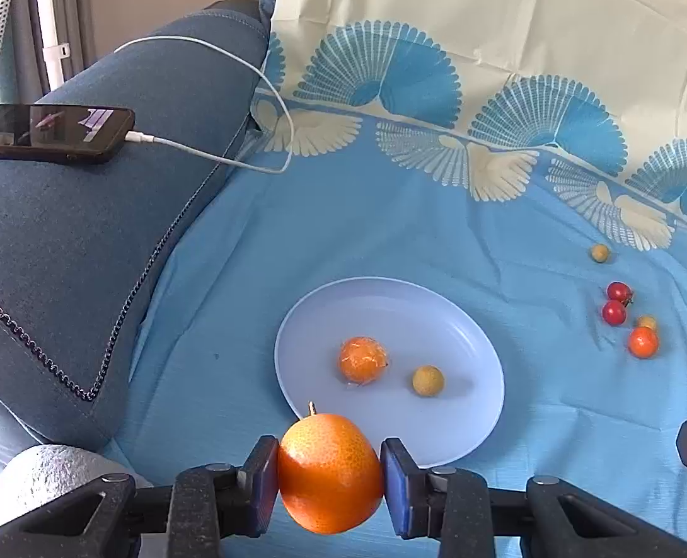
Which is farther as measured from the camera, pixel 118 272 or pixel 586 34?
pixel 586 34

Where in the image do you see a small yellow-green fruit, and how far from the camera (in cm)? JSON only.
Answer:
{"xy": [427, 380], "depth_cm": 37.7}

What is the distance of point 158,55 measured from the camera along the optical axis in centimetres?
48.3

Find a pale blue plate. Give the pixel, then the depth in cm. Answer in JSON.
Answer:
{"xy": [447, 329], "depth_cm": 43.5}

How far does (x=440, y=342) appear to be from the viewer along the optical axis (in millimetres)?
426

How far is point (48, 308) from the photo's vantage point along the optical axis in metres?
0.257

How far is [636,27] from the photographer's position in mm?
592

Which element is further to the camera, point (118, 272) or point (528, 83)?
point (528, 83)

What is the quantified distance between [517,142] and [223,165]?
46.6cm

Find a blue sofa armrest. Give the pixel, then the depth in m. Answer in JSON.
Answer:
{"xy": [50, 266], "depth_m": 0.266}

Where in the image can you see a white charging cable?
(220, 155)

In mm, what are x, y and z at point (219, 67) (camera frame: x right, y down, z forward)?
(-153, -272, 539)

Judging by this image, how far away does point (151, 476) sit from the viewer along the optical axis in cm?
30.3

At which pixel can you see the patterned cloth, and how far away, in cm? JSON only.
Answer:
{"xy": [409, 215], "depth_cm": 57.4}

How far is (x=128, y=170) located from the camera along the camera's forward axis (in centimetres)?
35.2

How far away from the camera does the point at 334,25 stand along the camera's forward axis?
0.651 meters

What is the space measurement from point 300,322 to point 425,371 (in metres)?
0.115

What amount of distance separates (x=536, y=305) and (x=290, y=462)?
43.6 centimetres

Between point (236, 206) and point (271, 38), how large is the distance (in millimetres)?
324

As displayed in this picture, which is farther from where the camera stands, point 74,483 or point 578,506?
point 74,483

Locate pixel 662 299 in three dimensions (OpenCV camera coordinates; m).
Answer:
(0.449, 0.015, 0.550)

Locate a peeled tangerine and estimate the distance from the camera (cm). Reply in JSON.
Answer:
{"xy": [363, 360], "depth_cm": 37.0}

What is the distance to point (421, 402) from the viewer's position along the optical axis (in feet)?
1.243
